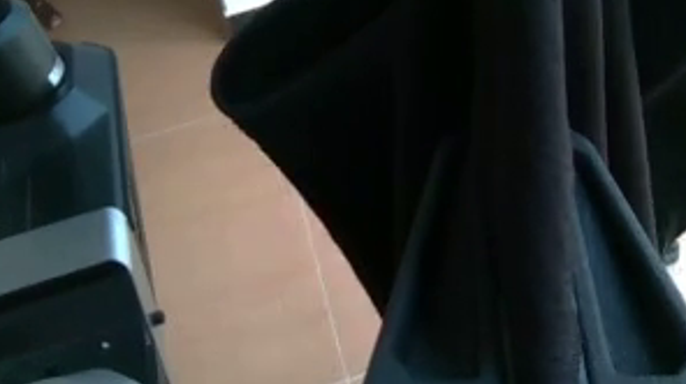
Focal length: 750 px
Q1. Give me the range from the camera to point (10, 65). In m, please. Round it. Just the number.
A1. 0.6

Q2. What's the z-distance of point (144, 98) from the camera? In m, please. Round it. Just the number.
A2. 1.9

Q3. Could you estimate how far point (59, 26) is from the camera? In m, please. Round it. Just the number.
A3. 2.2

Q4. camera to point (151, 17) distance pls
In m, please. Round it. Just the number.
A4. 2.1

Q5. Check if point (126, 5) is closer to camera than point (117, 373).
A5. No.

